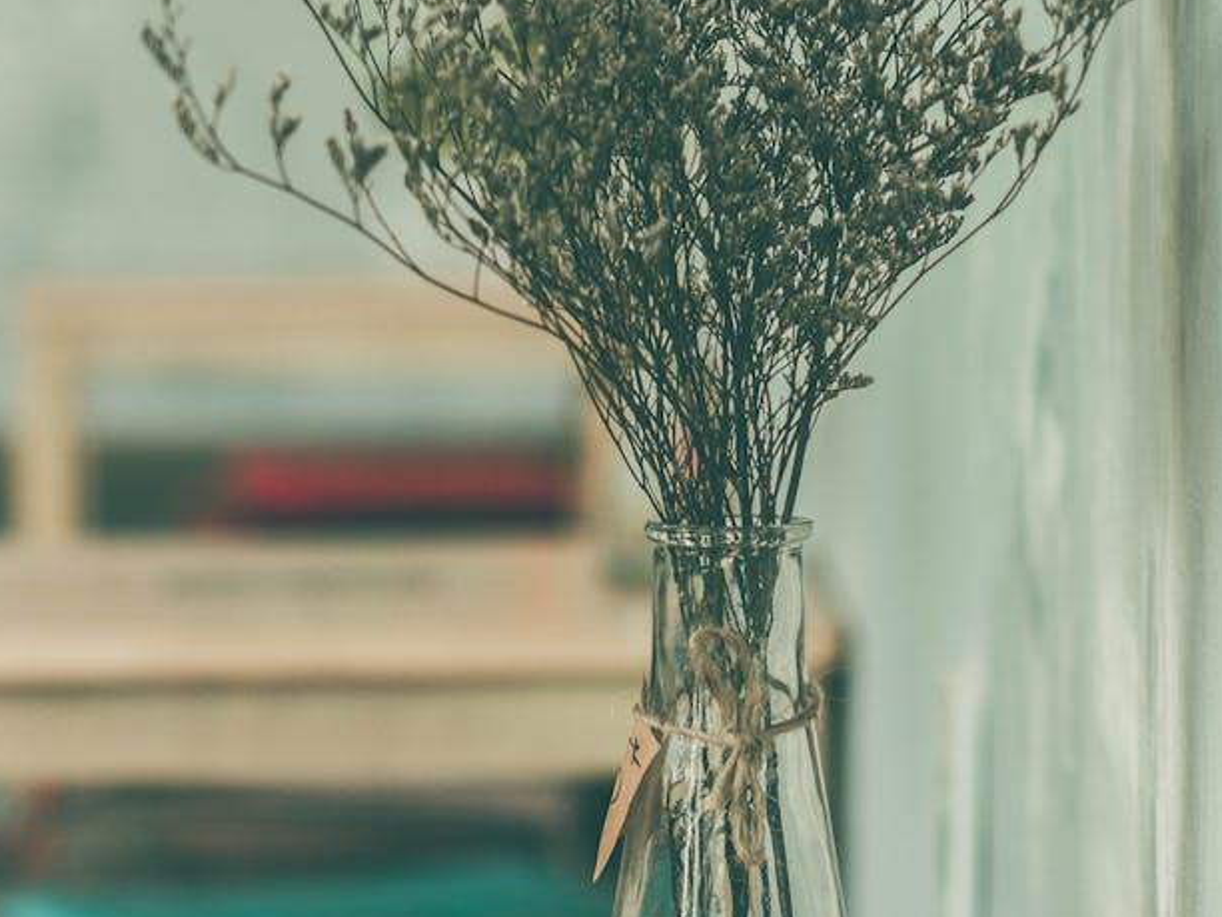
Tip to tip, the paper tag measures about 45 mm.
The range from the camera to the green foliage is 1029 mm.
